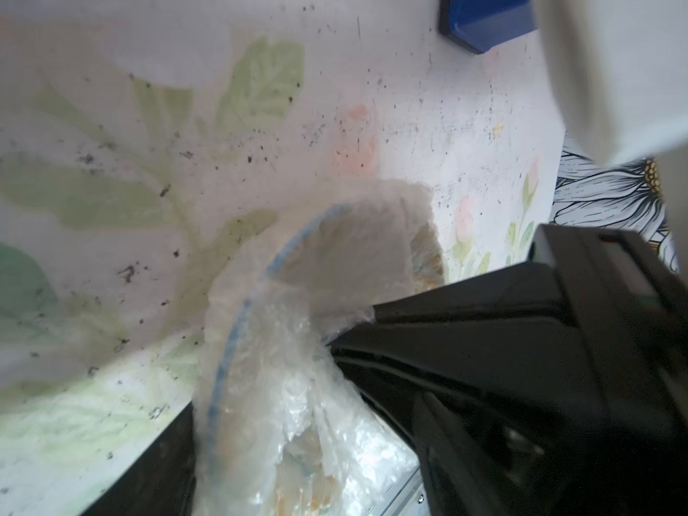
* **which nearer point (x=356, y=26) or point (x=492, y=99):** point (x=356, y=26)
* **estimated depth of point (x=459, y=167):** 24 cm
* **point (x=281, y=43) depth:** 11 cm
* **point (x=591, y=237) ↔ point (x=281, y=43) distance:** 13 cm
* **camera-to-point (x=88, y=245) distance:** 8 cm
